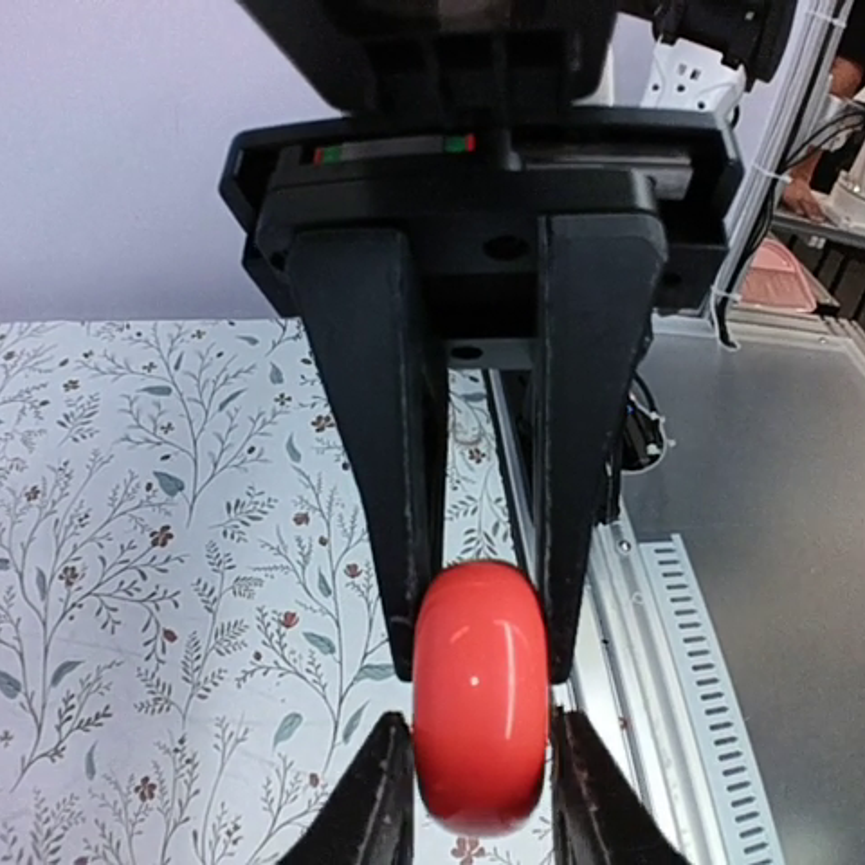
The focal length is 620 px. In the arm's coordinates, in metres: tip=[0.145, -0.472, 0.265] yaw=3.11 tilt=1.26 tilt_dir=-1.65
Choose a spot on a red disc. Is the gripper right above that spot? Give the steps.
Red disc: at (480, 635)
Where the gripper would land: (483, 734)
Gap right in the image: about -0.004 m
Gap up in the image: about 0.008 m
Image right, in the arm's axes = (cos(yaw), sin(yaw)) = (cos(3.11), sin(3.11)) = (-1.000, 0.032)
Image up, in the arm's axes = (-sin(yaw), cos(yaw)) = (-0.032, -1.000)
Move = gap right * image right + gap up * image up = -0.004 * (-1.000, 0.032) + 0.008 * (-0.032, -1.000) = (0.004, -0.008) m
New position = tip + move = (0.145, -0.472) + (0.004, -0.008) = (0.149, -0.480) m
Length of the move = sqrt(0.004^2 + (-0.008)^2) = 0.009 m
Lined up (within 0.02 m)? 0.009 < 0.02, so yes
